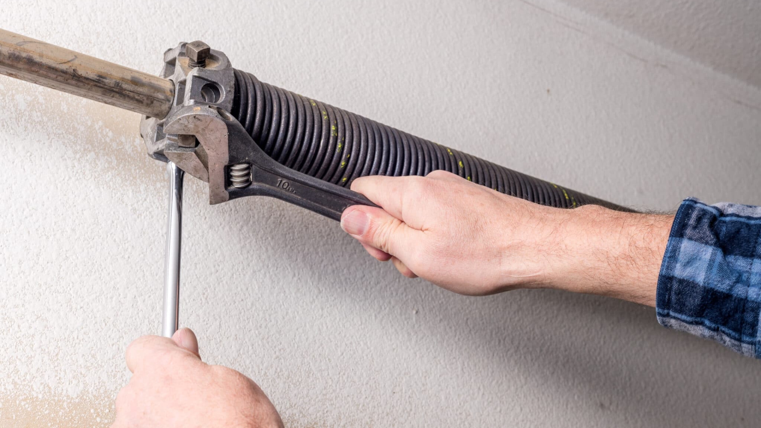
- width of the garage door torsion spring at pixel <369, 146> (centimeters): 6.0
- measured distance the metal shaft at pixel <173, 252> to the garage door torsion spring at pixel <369, 146> (centimeters): 19.1
- range to the metal shaft at pixel <173, 252> (centimeters): 65.8
- viewer distance to the garage door torsion spring at pixel <369, 146> (centimeters): 72.8
